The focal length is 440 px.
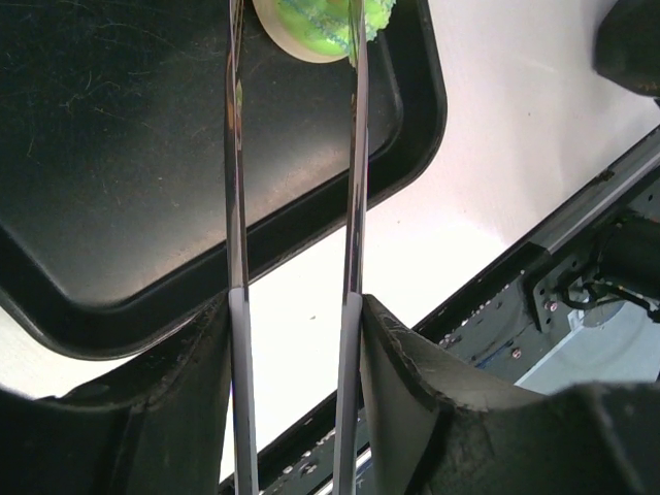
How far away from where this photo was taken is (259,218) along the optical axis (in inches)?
9.71

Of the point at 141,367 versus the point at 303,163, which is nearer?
the point at 141,367

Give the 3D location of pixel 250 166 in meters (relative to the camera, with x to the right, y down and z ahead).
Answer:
(-0.043, -0.043, 0.233)

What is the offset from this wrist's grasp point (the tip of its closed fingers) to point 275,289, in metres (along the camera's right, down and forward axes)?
(-0.022, 0.007, 0.122)

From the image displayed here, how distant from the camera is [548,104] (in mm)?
325

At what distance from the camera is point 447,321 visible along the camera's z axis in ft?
1.208

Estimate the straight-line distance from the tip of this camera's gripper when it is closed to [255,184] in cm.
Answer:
10.8

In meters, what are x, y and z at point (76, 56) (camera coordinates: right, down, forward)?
(-0.106, -0.080, 0.178)

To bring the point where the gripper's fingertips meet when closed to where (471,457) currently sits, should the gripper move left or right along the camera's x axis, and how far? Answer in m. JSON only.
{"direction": "right", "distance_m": 0.028}

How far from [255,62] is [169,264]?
112mm

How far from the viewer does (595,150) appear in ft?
1.221

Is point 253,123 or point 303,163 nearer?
point 253,123

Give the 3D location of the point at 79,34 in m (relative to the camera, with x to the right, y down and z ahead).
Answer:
(-0.104, -0.088, 0.176)

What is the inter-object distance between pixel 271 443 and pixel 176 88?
25.2cm

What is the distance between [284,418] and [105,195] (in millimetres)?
199

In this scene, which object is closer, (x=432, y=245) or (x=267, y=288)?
(x=267, y=288)

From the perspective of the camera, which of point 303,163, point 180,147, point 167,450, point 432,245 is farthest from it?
point 432,245

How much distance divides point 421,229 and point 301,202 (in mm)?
97

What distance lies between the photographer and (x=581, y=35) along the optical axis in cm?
31.5

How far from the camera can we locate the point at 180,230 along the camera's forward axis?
22.7 centimetres

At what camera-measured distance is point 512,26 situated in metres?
0.283

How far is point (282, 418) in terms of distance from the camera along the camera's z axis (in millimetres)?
314

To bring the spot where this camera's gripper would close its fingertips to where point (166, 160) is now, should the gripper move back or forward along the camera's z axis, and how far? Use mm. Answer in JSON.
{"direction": "forward", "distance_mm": 62}

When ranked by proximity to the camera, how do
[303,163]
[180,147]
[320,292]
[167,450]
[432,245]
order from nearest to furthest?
[167,450] → [180,147] → [303,163] → [320,292] → [432,245]

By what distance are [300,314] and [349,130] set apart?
11.9 centimetres

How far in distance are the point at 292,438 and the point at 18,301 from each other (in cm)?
22.2

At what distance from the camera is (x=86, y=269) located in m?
0.211
